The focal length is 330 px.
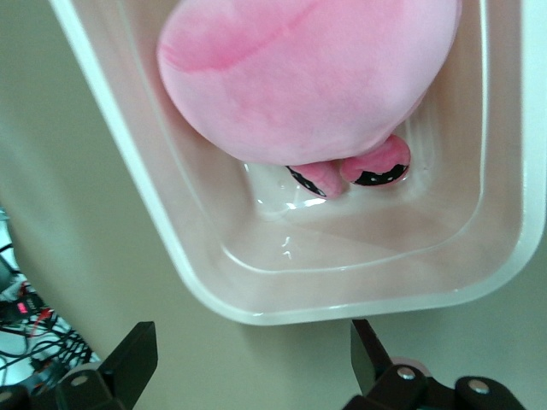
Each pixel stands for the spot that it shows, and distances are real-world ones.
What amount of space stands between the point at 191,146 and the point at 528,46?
0.650 feet

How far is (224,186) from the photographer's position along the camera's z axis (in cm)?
27.7

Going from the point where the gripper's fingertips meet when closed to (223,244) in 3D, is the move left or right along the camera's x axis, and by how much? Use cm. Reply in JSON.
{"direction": "left", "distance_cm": 3.0}

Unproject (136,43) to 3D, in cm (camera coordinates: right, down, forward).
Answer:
(-8.4, -9.9, 19.9)

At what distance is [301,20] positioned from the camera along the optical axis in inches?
5.93

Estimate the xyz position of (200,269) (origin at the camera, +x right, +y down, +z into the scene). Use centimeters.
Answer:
(-5.2, 4.4, 22.8)

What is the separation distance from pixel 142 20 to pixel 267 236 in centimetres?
18.9

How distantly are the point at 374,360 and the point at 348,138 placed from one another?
0.389 feet

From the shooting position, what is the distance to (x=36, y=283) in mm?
462

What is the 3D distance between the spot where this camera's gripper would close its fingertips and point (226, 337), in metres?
0.286

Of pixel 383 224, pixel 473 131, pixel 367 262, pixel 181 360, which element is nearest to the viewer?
pixel 473 131

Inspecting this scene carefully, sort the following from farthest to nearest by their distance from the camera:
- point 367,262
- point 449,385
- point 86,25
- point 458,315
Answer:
point 449,385 > point 458,315 > point 367,262 > point 86,25

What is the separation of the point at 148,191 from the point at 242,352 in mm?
301

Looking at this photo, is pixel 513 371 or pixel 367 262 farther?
pixel 513 371

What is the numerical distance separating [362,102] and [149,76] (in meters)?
0.132

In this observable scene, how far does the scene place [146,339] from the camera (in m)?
0.139

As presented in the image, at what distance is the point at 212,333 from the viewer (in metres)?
0.426

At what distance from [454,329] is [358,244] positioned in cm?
17.7

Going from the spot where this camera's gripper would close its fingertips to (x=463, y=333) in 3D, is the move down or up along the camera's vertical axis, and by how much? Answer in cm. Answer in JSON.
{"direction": "down", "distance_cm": 7.6}

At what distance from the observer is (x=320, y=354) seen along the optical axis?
40.1 centimetres

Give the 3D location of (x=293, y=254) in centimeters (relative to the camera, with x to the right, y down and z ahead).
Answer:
(1.5, 4.0, 28.0)

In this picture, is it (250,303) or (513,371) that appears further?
(513,371)

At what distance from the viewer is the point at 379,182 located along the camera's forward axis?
0.256 metres

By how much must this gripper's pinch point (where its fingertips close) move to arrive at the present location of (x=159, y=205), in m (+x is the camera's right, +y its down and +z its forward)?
(-0.061, -0.060, 0.042)

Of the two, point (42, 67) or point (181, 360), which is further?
point (181, 360)

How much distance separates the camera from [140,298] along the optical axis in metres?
0.436

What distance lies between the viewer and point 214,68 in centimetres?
17.2
